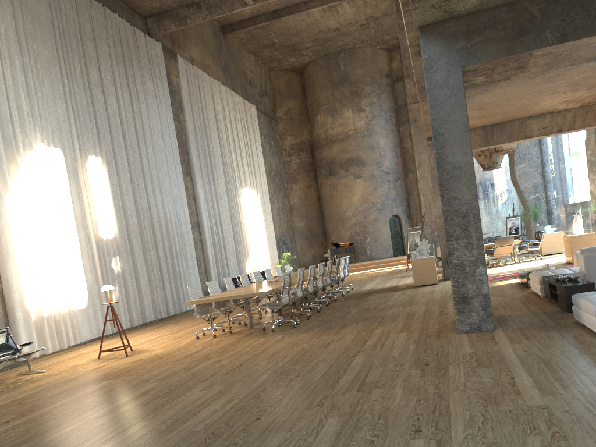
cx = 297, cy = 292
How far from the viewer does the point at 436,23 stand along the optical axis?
6232 millimetres

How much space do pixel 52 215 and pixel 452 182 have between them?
8552 mm

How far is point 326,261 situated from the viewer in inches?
1084

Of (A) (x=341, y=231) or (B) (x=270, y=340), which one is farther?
(A) (x=341, y=231)

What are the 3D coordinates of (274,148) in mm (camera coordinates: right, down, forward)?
(-1266, -7764, 27474)

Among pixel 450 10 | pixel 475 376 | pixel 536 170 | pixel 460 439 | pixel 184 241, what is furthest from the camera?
pixel 536 170

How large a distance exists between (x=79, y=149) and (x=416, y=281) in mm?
8858

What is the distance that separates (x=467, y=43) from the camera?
20.2 feet

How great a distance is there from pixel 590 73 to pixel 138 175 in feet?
36.4

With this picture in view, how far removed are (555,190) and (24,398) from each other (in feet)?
180

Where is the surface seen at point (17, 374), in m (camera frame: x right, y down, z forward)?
(-4.81, 1.40, 8.76)

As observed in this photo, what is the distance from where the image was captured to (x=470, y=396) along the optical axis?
4.07 metres

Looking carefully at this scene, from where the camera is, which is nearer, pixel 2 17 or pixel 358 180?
pixel 2 17

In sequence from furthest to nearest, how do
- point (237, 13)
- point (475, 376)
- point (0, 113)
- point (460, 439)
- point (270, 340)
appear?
point (237, 13) → point (0, 113) → point (270, 340) → point (475, 376) → point (460, 439)

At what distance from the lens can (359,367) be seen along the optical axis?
5.58 metres

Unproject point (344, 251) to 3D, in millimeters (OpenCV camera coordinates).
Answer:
(2421, -2142, 26759)

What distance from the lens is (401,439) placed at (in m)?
3.41

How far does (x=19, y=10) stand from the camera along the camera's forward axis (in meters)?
10.8

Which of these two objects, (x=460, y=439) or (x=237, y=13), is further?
(x=237, y=13)

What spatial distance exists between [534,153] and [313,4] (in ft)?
35.3

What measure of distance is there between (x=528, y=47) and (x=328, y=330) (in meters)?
4.78

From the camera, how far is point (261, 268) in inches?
889

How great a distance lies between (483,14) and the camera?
6.08 m
